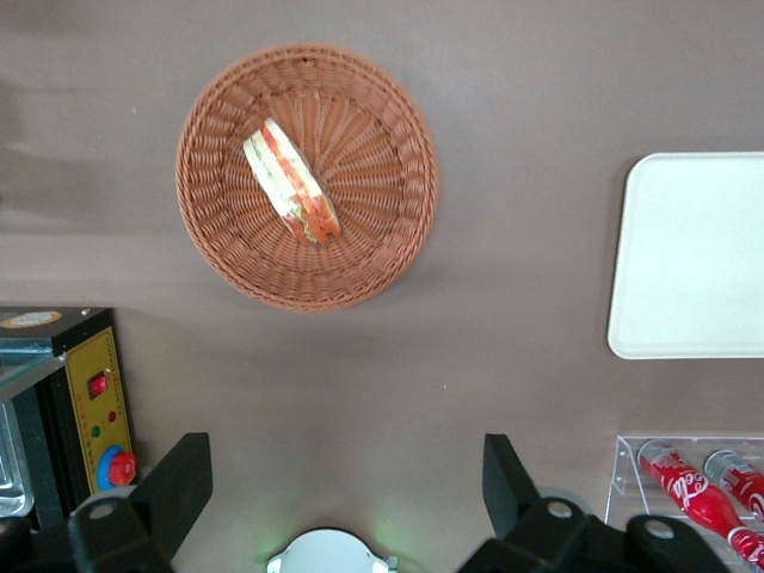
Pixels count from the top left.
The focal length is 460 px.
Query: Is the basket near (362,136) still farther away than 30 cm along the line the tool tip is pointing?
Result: Yes
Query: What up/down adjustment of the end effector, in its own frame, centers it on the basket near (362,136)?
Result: Up: 17.0 cm
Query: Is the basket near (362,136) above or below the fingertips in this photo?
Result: Above
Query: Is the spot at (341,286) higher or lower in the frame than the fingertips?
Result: Higher
